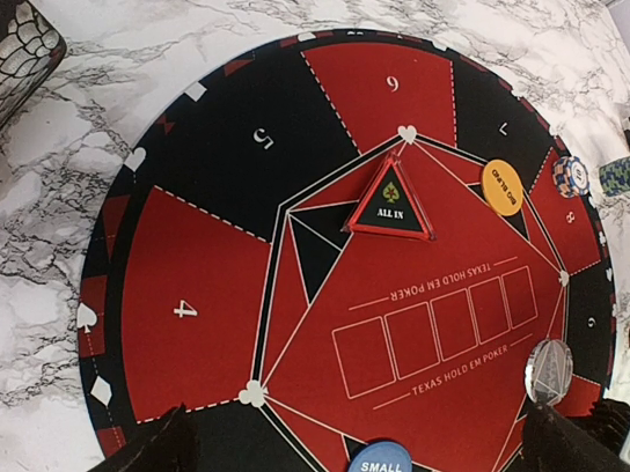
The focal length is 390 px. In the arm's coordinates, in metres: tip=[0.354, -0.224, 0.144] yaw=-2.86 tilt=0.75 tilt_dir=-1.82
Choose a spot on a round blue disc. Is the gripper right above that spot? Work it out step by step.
Round blue disc: pixel (379, 471)
Going straight down, the gripper lands at: (259, 365)
Error right in the picture ≈ 0.075 m
Error up in the picture ≈ -0.078 m
Picture right, in the arm's axes = (cos(yaw), sin(yaw)) = (cos(-2.86), sin(-2.86)) = (-0.961, -0.278)
Picture up, in the arm's axes = (-sin(yaw), cos(yaw)) = (0.278, -0.961)
Move = error right · picture right + error up · picture up = 0.075 · (-0.961, -0.278) + (-0.078) · (0.278, -0.961) = (-0.094, 0.054) m
Target = tip + move = (0.354, -0.224) + (-0.094, 0.054) = (0.260, -0.170) m
Distance to move = √((-0.094)² + 0.054²) = 0.108 m
Lined up (within 0.02 m)? 0.108 ≥ 0.02, so no
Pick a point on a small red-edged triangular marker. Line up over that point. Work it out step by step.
Small red-edged triangular marker: pixel (389, 209)
Going straight down, the gripper lands at: (259, 365)
Error right in the picture ≈ 0.085 m
Error up in the picture ≈ 0.098 m
Picture right, in the arm's axes = (cos(yaw), sin(yaw)) = (cos(-2.86), sin(-2.86)) = (-0.961, -0.278)
Picture up, in the arm's axes = (-sin(yaw), cos(yaw)) = (0.278, -0.961)
Move = error right · picture right + error up · picture up = 0.085 · (-0.961, -0.278) + 0.098 · (0.278, -0.961) = (-0.054, -0.118) m
Target = tip + move = (0.354, -0.224) + (-0.054, -0.118) = (0.300, -0.342) m
Distance to move = √((-0.054)² + (-0.118)²) = 0.130 m
Already lined up (within 0.02 m)? 0.130 ≥ 0.02, so no
